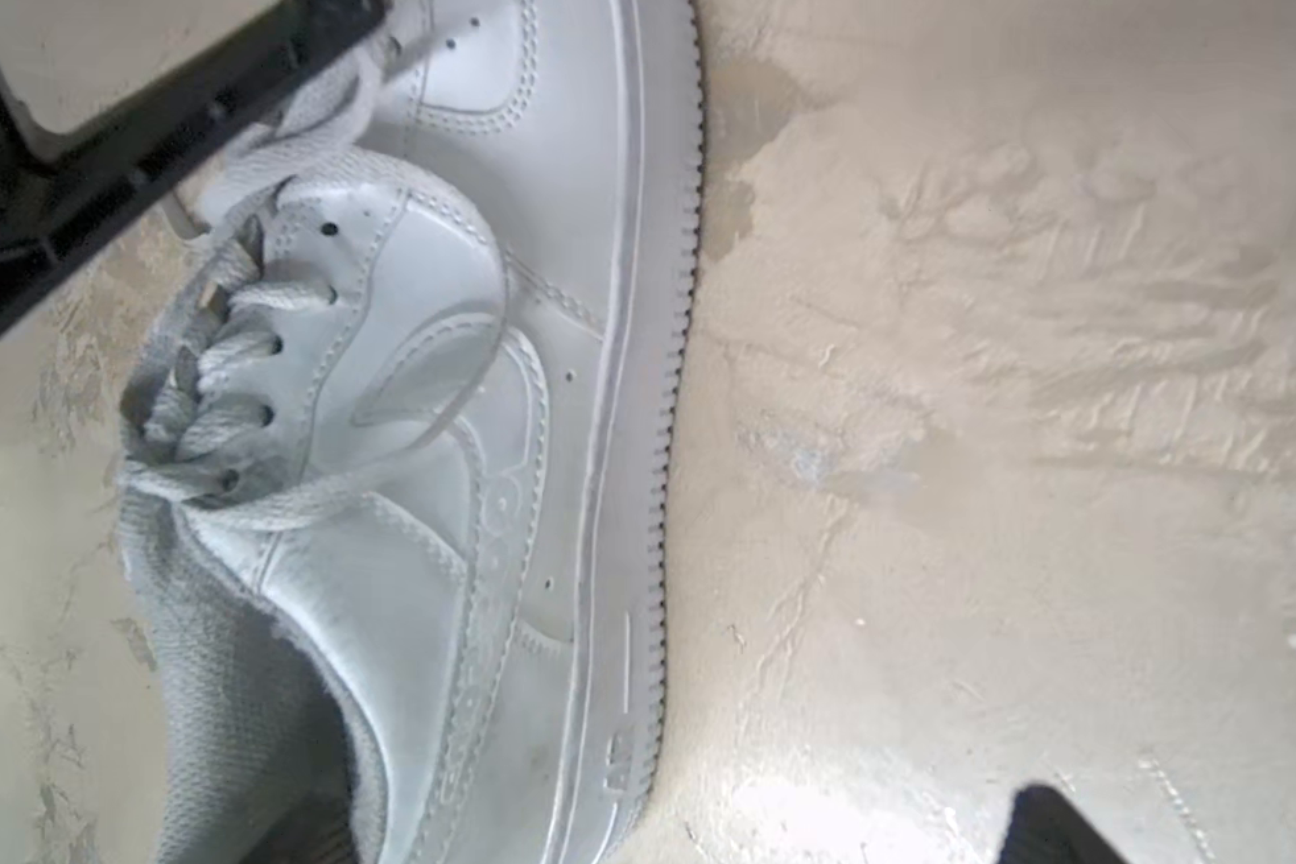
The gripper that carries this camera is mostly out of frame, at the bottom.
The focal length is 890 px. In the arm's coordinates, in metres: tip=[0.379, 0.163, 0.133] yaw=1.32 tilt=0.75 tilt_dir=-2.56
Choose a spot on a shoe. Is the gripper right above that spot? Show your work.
Shoe: at (395, 410)
Going straight down, the gripper lands at: (978, 598)
Offset right in the image ≈ -0.092 m
Offset up in the image ≈ 0.039 m
Image right, in the arm's axes = (cos(yaw), sin(yaw)) = (cos(1.32), sin(1.32)) = (0.248, 0.969)
Image up, in the arm's axes = (-sin(yaw), cos(yaw)) = (-0.969, 0.248)
Move = offset right × image right + offset up × image up = -0.092 × (0.248, 0.969) + 0.039 × (-0.969, 0.248) = (-0.061, -0.079) m
New position = tip + move = (0.379, 0.163) + (-0.061, -0.079) = (0.318, 0.084) m
Distance to move = √((-0.061)² + (-0.079)²) = 0.100 m
Lined up (within 0.02 m)? 0.100 ≥ 0.02, so no
